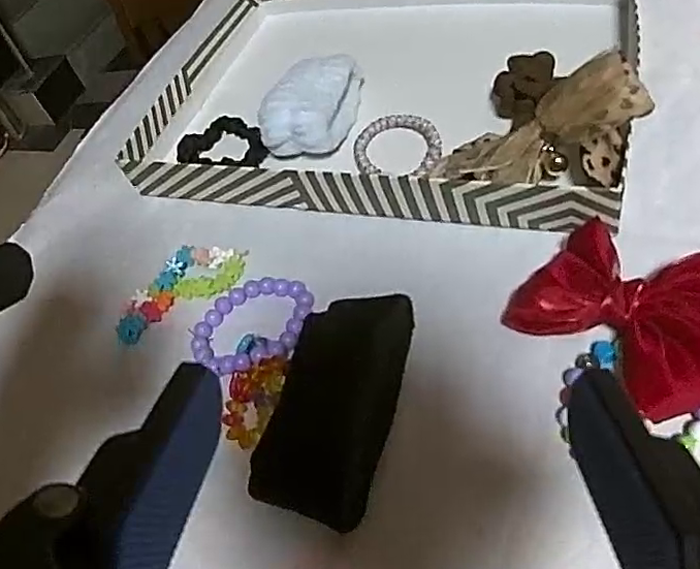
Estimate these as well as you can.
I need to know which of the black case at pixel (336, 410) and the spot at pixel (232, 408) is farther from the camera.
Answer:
The spot at pixel (232, 408)
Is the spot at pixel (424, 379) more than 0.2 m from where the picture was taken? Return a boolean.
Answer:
True
